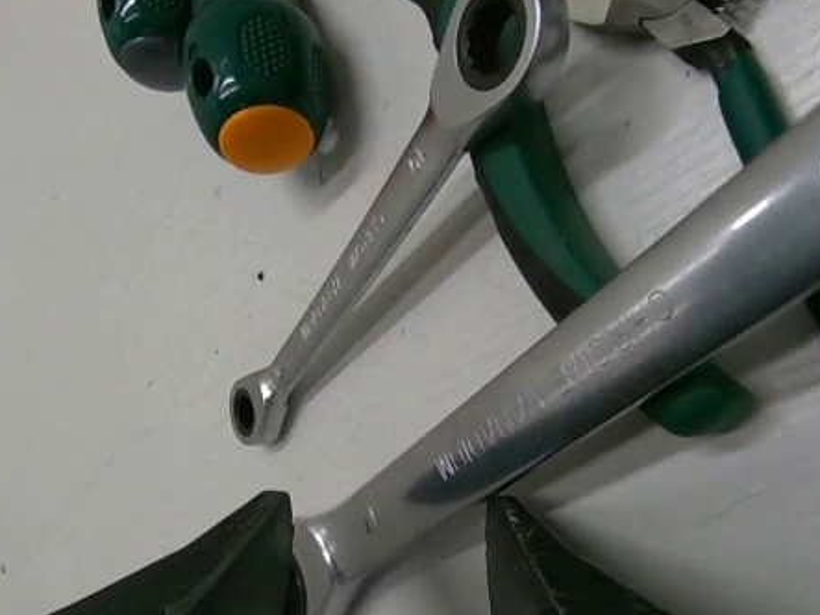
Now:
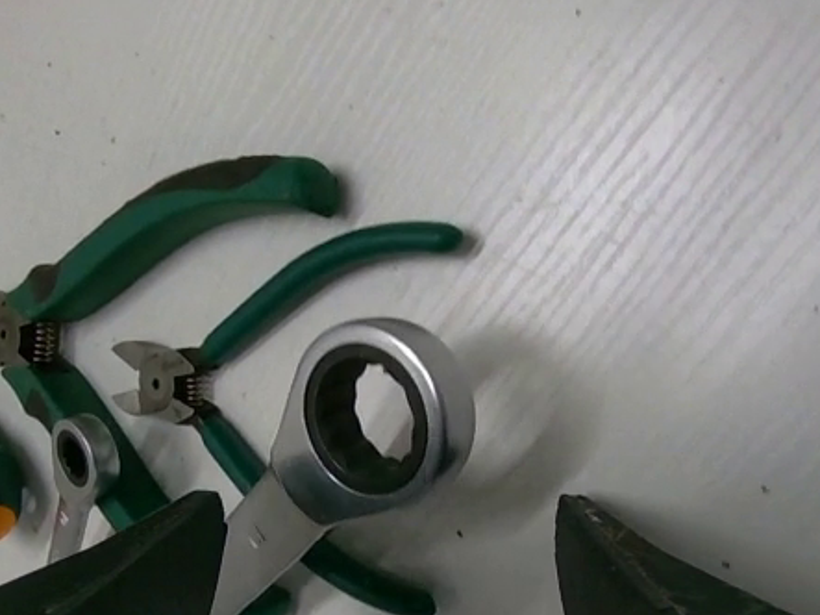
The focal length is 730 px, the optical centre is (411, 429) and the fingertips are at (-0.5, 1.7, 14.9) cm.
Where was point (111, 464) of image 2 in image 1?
[544, 71]
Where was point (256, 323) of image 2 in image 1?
out of view
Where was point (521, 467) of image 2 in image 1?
out of view
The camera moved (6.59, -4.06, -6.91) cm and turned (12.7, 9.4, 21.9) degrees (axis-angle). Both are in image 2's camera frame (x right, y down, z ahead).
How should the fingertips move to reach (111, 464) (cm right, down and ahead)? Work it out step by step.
Match in image 1: (544, 71)
Lens distortion: small
With the camera's turn undone = (544, 71) rotated by (-12.7, -9.4, -21.9) degrees = (318, 253)
Parallax in y = 253 - 464 = -211 px
Pixels from centre = 253 - 429 = -176 px
Depth = (focal length * move down - pixels from centre * move ahead) / parallax = (730 * (-4.06) - (-176) * (-6.91)) / (-211) = (-2963.8 - 1216.16) / (-211) = -4179.96 / (-211) = 19.8 cm
Right of the camera = (x - centre x) * depth / focal length = (111 - 411) * 19.8 / 730 = -8.1 cm
Down from the camera = (y - centre y) * depth / focal length = (464 - 429) * 19.8 / 730 = 0.9 cm
Offset = (right, down, depth) - fingertips = (-8.1, 0.9, 19.8) - (-0.5, 1.7, 14.9) = (-7.6, -0.8, 4.9) cm
Between the fingers? no
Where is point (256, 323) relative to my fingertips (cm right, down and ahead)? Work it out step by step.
Match in image 1: out of view, so can't triangulate
Depth ~ 18.3 cm
Right of the camera = (x - centre x) * depth / focal length = (256 - 411) * 18.3 / 730 = -3.9 cm
Down from the camera = (y - centre y) * depth / focal length = (323 - 429) * 18.3 / 730 = -2.7 cm
Offset = (right, down, depth) - fingertips = (-3.9, -2.7, 18.3) - (-0.5, 1.7, 14.9) = (-3.4, -4.4, 3.4) cm
Between the fingers? no
